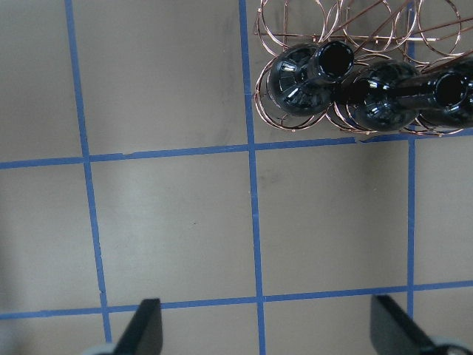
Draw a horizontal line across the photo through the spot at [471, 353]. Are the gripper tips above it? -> Yes.
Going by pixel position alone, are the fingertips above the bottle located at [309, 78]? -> No.
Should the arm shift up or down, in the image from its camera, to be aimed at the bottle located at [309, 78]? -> Up.
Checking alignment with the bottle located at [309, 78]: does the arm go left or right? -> Right.
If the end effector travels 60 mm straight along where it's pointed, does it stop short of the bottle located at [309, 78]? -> Yes.
